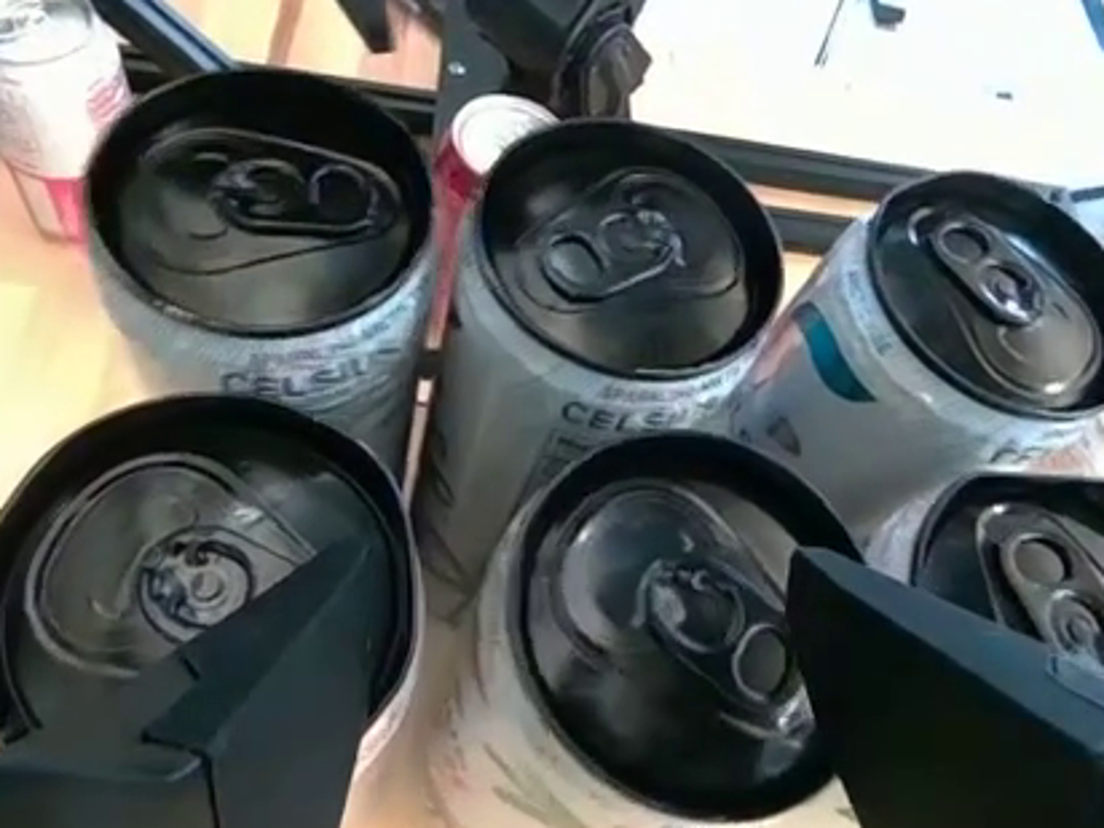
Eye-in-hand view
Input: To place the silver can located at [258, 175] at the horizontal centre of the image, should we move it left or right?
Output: Right
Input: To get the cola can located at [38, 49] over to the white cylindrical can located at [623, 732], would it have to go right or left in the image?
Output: Right
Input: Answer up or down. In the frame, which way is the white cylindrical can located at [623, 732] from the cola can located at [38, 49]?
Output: Down
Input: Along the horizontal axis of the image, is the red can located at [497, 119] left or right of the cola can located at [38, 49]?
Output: Right
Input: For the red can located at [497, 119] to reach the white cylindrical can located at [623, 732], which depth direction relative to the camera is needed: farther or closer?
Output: Closer
